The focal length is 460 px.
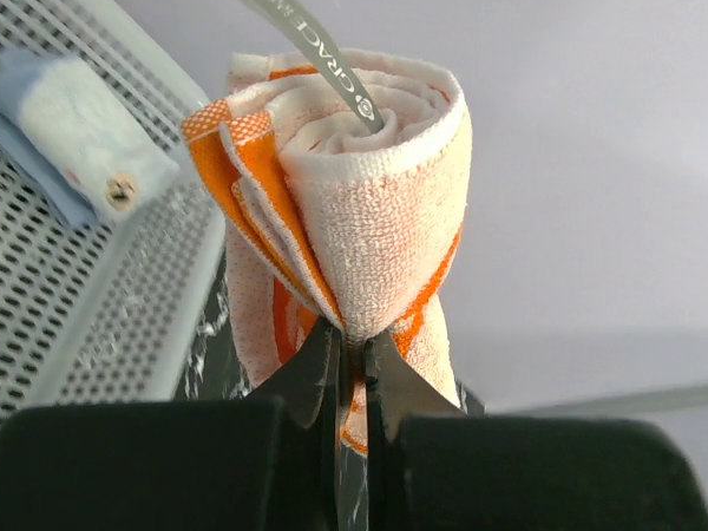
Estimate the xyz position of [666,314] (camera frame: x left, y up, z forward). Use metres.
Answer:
(-0.468, -0.073, 0.674)

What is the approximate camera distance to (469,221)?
1.888 ft

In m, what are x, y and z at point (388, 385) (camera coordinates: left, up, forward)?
(-0.006, -0.022, 0.085)

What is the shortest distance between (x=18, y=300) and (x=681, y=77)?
1.856ft

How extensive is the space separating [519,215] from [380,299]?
482 millimetres

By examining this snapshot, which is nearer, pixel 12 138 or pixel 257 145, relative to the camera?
pixel 257 145

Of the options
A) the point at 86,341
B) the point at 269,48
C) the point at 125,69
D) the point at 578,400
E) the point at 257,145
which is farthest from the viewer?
the point at 578,400

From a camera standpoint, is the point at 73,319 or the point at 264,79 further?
the point at 73,319

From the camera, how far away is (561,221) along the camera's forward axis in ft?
1.815

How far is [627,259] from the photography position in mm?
590

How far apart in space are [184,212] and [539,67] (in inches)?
13.54

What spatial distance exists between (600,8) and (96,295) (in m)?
0.472

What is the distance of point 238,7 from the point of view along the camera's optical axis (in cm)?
40.5

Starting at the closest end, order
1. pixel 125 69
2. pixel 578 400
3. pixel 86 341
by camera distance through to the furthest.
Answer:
pixel 86 341 < pixel 125 69 < pixel 578 400

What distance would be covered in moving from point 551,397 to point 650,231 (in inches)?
20.35

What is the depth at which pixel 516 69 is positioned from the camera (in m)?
0.414

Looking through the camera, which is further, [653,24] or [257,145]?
[653,24]

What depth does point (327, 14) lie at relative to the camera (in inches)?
15.75

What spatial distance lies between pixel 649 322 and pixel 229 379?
626 mm

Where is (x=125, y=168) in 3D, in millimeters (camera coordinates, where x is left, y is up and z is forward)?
(186, 79, 376)

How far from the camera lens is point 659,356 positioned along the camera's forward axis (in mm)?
771

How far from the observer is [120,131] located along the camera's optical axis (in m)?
0.375

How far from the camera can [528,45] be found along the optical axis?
1.297 feet
